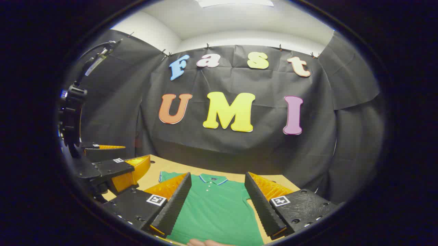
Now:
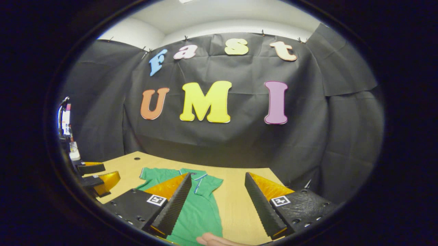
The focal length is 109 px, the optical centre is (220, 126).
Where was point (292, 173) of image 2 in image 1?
[303, 179]
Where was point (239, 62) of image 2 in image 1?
[260, 76]
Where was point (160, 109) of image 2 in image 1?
[182, 114]
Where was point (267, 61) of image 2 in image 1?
[285, 76]
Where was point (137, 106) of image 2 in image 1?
[154, 108]
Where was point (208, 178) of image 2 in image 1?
[229, 183]
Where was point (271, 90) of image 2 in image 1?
[289, 104]
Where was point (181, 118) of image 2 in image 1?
[204, 125]
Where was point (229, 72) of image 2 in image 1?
[252, 85]
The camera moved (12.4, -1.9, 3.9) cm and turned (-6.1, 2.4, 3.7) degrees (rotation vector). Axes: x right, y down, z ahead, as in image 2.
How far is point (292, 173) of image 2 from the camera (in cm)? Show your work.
In image 1: (303, 179)
Lens distortion: too large to triangulate
Depth: about 58.8 cm
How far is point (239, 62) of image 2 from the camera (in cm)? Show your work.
In image 1: (260, 76)
Lens distortion: too large to triangulate
Depth: about 67.2 cm
